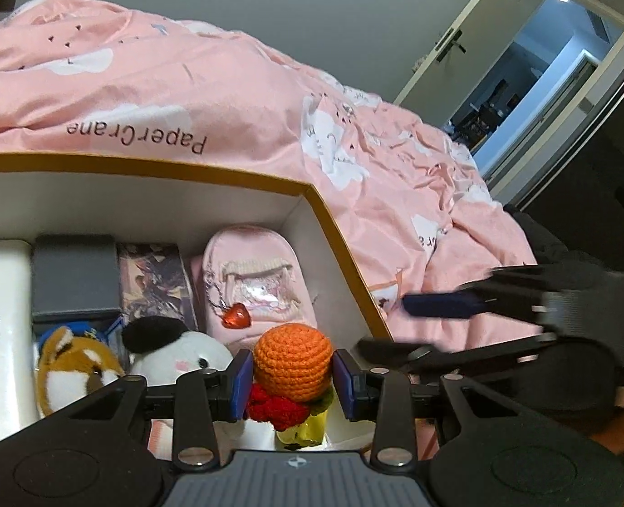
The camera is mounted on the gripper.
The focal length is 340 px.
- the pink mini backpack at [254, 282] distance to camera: 27 centimetres.
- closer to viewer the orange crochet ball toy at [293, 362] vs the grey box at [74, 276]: The orange crochet ball toy.
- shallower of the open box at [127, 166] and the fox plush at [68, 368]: The fox plush.
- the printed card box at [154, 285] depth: 25 centimetres.
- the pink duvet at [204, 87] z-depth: 39 centimetres.
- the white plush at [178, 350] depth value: 19 centimetres.
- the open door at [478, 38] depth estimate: 165 centimetres.
